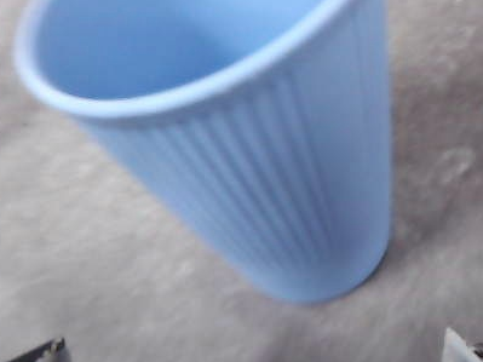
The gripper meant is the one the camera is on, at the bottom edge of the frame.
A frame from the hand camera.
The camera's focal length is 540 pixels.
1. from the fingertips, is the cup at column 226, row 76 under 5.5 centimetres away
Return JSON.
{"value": false}
